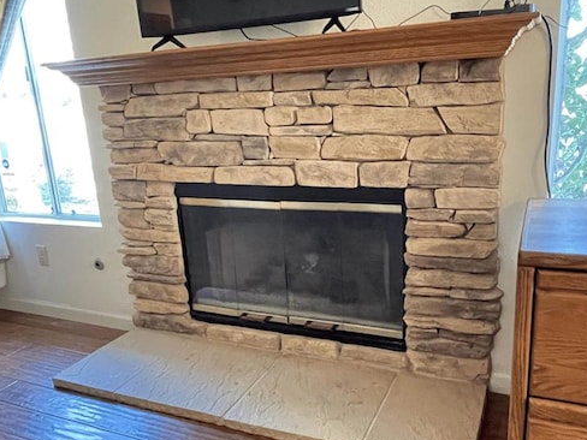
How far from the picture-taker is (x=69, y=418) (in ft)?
6.29

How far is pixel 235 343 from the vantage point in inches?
91.6

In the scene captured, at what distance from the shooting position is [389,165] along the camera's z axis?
182cm

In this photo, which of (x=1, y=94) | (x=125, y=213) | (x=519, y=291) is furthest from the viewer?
(x=1, y=94)

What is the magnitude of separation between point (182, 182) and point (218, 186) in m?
0.19

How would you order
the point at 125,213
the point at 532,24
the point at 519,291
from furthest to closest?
the point at 125,213 → the point at 532,24 → the point at 519,291

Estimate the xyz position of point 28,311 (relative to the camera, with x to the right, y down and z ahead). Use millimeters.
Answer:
(-1573, 550, 3029)

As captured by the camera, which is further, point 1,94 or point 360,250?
point 1,94

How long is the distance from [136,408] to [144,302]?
26.3 inches

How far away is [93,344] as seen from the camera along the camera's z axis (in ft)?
8.35

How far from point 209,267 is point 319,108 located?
0.95 m

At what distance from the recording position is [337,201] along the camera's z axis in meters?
1.96

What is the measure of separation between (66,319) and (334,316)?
1.66 metres

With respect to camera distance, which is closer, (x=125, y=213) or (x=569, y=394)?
(x=569, y=394)

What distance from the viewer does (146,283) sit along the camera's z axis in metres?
2.50

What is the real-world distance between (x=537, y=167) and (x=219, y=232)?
4.47ft

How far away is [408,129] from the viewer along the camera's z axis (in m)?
1.76

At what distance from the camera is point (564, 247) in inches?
43.2

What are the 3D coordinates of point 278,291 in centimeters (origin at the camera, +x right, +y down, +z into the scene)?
(-7, 33, 225)

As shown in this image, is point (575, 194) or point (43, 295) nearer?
point (575, 194)

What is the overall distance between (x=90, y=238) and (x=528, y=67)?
7.30 ft

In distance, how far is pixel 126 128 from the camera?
2.31 meters

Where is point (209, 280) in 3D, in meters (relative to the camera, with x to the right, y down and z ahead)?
(-0.40, 0.29, 2.40)
